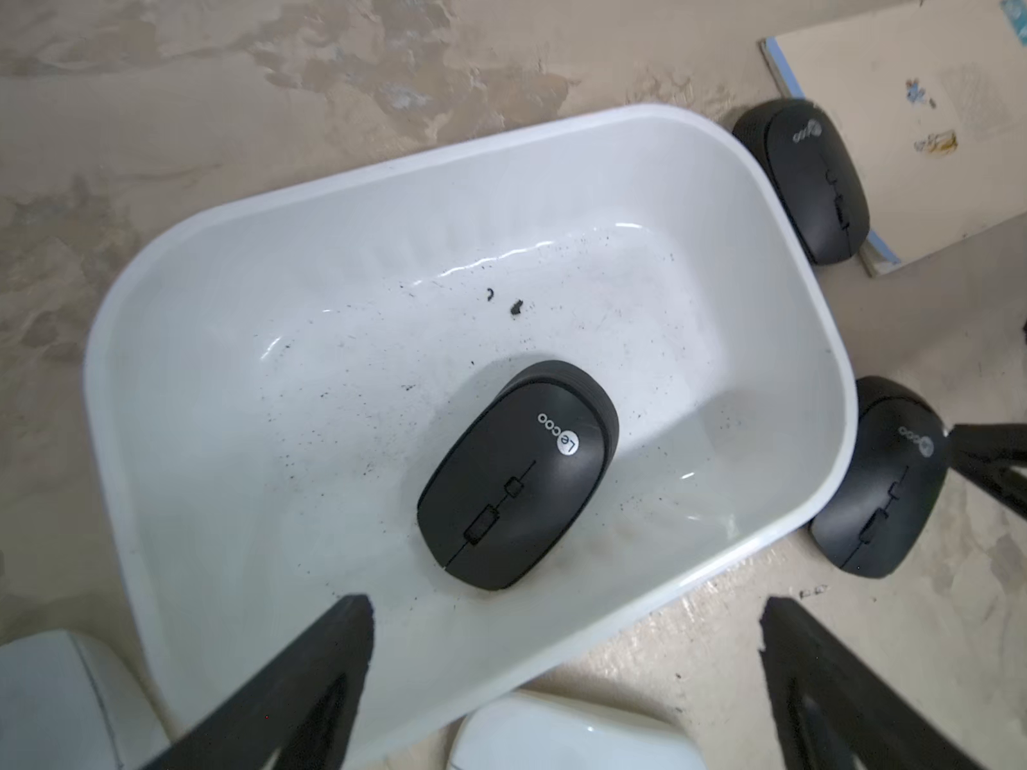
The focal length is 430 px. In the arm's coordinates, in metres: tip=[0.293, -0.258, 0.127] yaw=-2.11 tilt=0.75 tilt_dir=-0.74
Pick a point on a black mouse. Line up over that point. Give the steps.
Black mouse: at (512, 485)
Going straight down, the gripper lands at: (536, 563)
Gap right in the picture ≈ -0.011 m
Gap up in the picture ≈ 0.028 m
Picture right, in the arm's axes = (cos(yaw), sin(yaw)) = (cos(-2.11), sin(-2.11)) = (-0.513, -0.858)
Picture up, in the arm's axes = (-sin(yaw), cos(yaw)) = (0.858, -0.513)
Move = gap right × picture right + gap up × picture up = -0.011 × (-0.513, -0.858) + 0.028 × (0.858, -0.513) = (0.030, -0.005) m
New position = tip + move = (0.293, -0.258) + (0.030, -0.005) = (0.323, -0.263) m
Distance to move = √(0.030² + (-0.005)²) = 0.030 m
Lined up before moving (within 0.02 m)? 0.030 ≥ 0.02, so no
